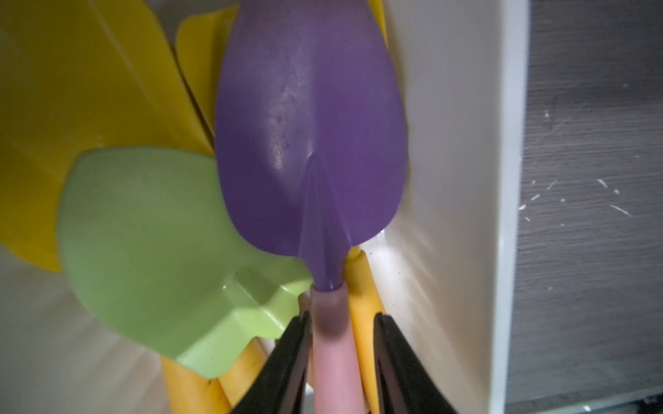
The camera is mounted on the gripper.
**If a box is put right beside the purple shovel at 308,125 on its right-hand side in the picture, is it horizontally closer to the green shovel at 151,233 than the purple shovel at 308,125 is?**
No

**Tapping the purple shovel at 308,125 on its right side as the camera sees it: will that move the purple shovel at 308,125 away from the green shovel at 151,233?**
No

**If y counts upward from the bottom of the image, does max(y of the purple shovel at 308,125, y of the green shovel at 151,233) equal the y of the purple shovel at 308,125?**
Yes

